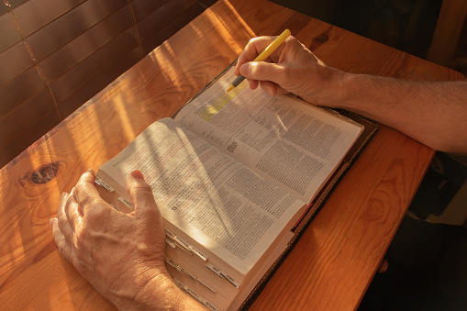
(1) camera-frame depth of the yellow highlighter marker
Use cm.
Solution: ~90.0 cm
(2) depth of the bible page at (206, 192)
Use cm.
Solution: ~79.6 cm
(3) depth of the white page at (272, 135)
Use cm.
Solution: ~86.3 cm
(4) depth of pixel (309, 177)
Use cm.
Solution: ~81.4 cm
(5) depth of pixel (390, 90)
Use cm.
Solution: ~90.1 cm
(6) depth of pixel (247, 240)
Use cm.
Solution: ~74.8 cm
